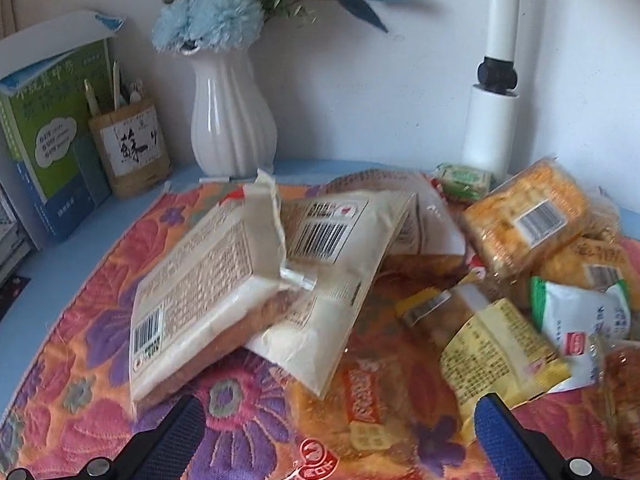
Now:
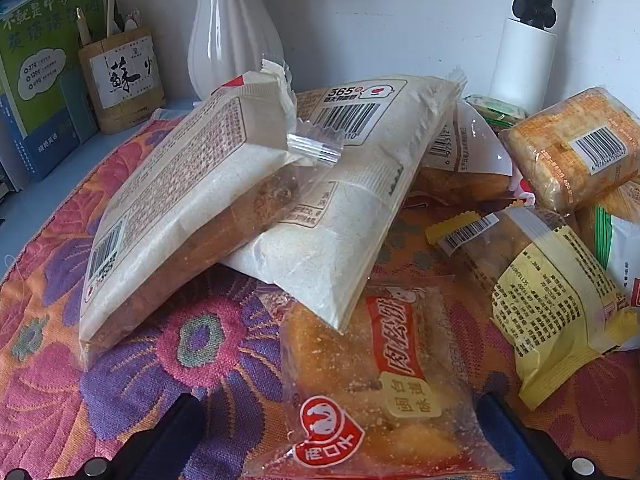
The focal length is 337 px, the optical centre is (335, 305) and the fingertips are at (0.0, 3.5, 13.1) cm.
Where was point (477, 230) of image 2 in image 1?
[433, 305]
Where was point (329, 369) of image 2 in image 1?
[317, 420]
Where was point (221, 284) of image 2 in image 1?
[239, 356]
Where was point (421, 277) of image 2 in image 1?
[389, 344]
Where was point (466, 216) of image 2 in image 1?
[426, 292]
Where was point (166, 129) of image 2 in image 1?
[177, 208]
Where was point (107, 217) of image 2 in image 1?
[142, 299]
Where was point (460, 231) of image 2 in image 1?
[421, 306]
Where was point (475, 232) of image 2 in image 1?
[432, 307]
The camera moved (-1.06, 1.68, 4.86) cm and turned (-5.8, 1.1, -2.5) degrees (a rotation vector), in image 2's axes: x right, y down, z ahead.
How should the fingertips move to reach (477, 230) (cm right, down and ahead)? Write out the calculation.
Same point in image 1: (433, 305)
Lens distortion: too large to triangulate
Estimated depth ≈ 13.9 cm
Right of the camera ≈ 6.3 cm
Down from the camera ≈ -3.3 cm
Offset = (right, down, depth) - fingertips = (6.3, -3.3, 13.9) - (0.0, 3.5, 13.1) = (6.3, -6.8, 0.8) cm
Between the fingers? no
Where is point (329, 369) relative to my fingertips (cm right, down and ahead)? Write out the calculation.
Same point in image 1: (317, 420)
Lens distortion: small
Without the rotation = (317, 420) rotated by (5.8, -1.1, 2.5) degrees = (307, 382)
Disparity in x = 307 - 329 = -22 px
Pixels from centre = 307 - 335 = -28 px
Depth = (focal length · move right - pixels from centre · move ahead) / disparity = (337 · (-1.06) - (-28) · 4.86) / (-22) = (-357.22 - (-136.08)) / (-22) = -221.14 / (-22) = 10.1 cm
Right of the camera = (x - centre x) · depth / focal length = (329 - 335) · 10.1 / 337 = -0.2 cm
Down from the camera = (y - centre y) · depth / focal length = (369 - 305) · 10.1 / 337 = 1.9 cm
Offset = (right, down, depth) - fingertips = (-0.2, 1.9, 10.1) - (0.0, 3.5, 13.1) = (-0.2, -1.6, -3.0) cm
Between the fingers? no
